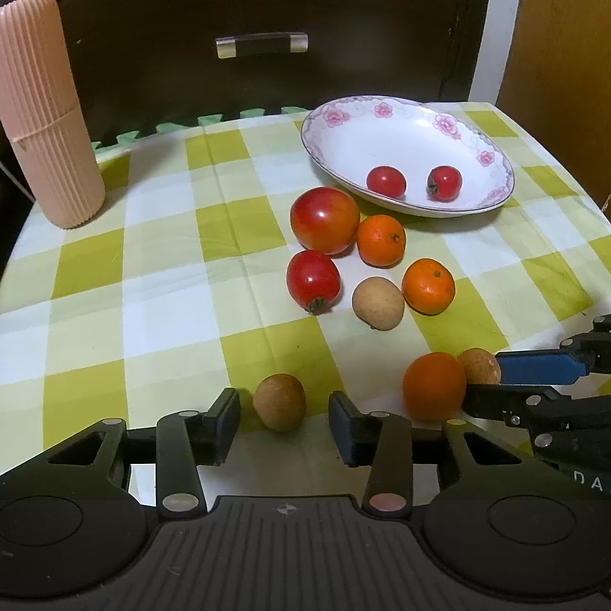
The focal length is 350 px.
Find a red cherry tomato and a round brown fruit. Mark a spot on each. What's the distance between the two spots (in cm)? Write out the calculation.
Red cherry tomato: at (314, 283), depth ≈ 18.7 cm
Round brown fruit: at (280, 395), depth ≈ 15.2 cm
Offset in the image plane ≈ 5.5 cm
Depth offset = 18.7 - 15.2 = 3.5 cm
Total distance = √(offset in the image plane² + depth offset²) = √(5.5² + 3.5²) = 6.5 cm
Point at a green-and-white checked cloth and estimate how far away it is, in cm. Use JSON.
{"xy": [134, 315], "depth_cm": 19.8}
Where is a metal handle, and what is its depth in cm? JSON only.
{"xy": [244, 45], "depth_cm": 26.4}
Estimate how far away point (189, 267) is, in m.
0.219
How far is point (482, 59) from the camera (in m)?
0.636
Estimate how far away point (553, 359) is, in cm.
13.7
